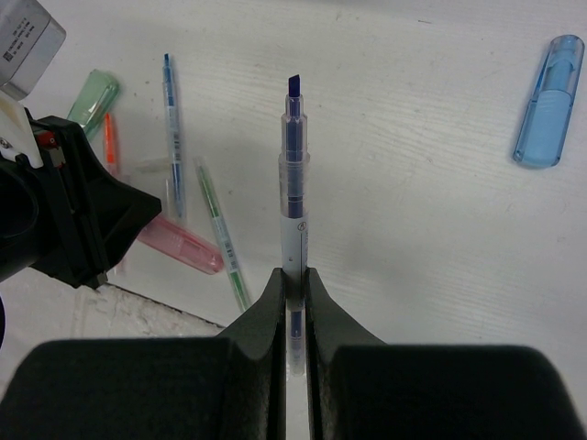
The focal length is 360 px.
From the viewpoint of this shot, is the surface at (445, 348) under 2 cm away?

no

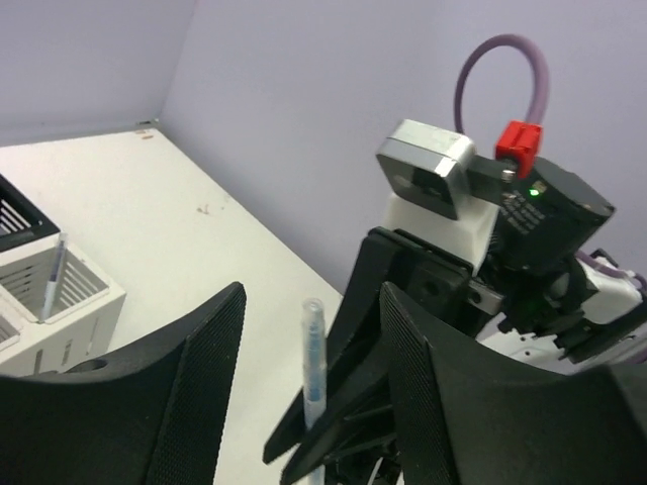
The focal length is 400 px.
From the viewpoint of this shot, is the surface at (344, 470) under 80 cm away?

yes

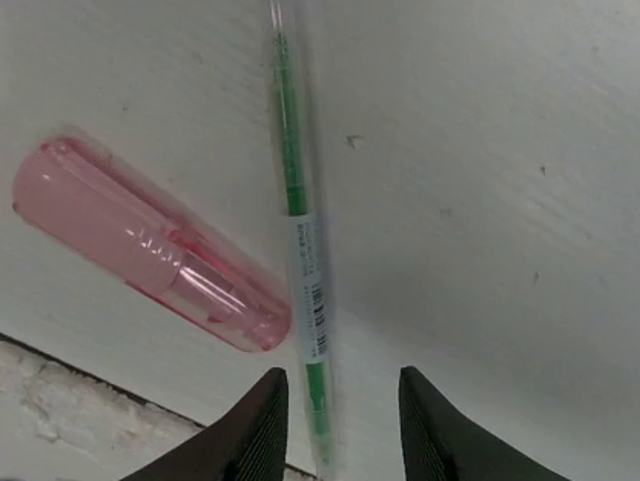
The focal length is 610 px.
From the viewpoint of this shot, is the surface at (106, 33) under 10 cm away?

no

